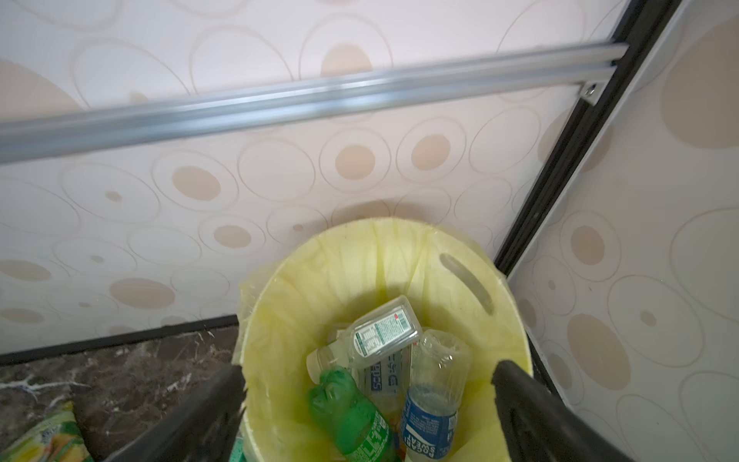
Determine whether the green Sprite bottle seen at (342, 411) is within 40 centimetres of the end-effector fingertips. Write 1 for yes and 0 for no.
1
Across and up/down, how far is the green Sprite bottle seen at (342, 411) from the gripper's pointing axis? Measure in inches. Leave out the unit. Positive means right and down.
(-1.1, 8.7)
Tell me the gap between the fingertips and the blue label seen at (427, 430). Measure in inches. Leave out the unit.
9.7
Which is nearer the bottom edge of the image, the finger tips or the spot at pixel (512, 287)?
the finger tips
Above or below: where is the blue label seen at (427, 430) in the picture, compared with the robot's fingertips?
below
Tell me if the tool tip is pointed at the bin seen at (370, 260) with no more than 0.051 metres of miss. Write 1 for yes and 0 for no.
0
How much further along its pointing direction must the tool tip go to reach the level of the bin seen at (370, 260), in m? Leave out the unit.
0.254
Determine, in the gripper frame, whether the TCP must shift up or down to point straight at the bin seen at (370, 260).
down
